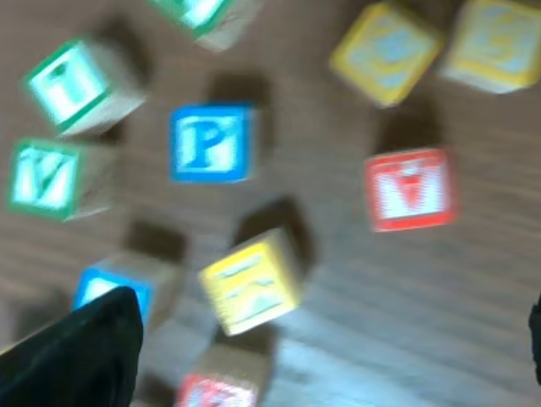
1. Scanning the photo from its right edge to its left, does the centre come before or after the yellow-topped cube located at 388,49?
after
2. Suppose the yellow-edged cube located at 254,280 stays put and the yellow-topped cube located at 388,49 gets nudged toward it. Seen from the camera, does the yellow-topped cube located at 388,49 slide right or left?
left
3. A horizontal line sweeps down the photo from the top edge. Which of the yellow-edged cube located at 254,280 or the yellow-topped cube located at 388,49 does it touch first?
the yellow-topped cube
4. If the items were listed from top to bottom as they appear in the image, would the yellow-edged cube located at 254,280 come before the yellow-topped cube located at 388,49?
no
